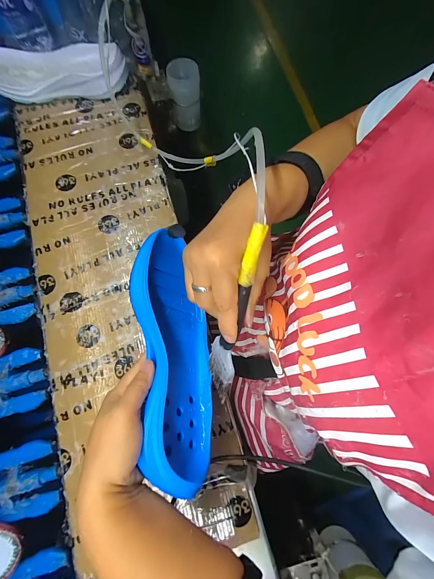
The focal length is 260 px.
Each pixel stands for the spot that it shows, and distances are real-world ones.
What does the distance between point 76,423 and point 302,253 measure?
0.365 meters

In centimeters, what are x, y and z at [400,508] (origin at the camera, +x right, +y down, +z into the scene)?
(11.8, 14.0, 16.3)

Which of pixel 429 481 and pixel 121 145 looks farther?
pixel 121 145

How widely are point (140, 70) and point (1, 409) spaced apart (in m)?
0.652

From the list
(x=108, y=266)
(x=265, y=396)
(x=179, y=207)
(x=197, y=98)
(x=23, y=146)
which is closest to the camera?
(x=265, y=396)

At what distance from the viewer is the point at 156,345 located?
0.829 feet

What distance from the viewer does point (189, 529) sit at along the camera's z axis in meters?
0.200

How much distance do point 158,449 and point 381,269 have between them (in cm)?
22.2

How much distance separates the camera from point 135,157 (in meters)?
0.458

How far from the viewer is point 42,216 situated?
1.381 ft

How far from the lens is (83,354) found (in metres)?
0.371

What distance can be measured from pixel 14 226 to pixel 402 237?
56.9cm

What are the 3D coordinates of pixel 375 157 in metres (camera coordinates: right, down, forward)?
(0.119, -0.099, 0.191)

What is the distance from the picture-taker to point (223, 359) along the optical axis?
25.7 centimetres

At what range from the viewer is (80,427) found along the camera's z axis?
0.349m

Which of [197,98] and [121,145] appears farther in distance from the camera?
[197,98]

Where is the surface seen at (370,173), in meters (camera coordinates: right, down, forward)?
(0.117, -0.088, 0.194)

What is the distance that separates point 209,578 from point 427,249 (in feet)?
0.834

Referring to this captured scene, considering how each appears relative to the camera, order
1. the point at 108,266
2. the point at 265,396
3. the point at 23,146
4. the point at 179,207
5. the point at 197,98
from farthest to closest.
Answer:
the point at 179,207 > the point at 197,98 > the point at 23,146 > the point at 108,266 > the point at 265,396

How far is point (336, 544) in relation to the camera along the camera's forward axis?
15.43 inches

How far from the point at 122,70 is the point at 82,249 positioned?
1.073 ft

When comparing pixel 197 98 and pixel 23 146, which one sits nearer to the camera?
pixel 23 146

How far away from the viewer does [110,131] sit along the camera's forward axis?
0.472 m
